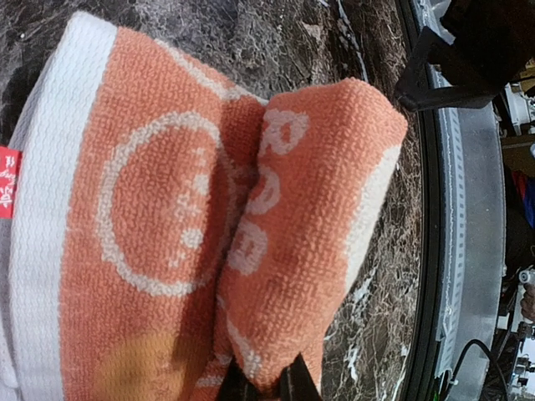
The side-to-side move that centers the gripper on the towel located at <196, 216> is 2 centimetres left.
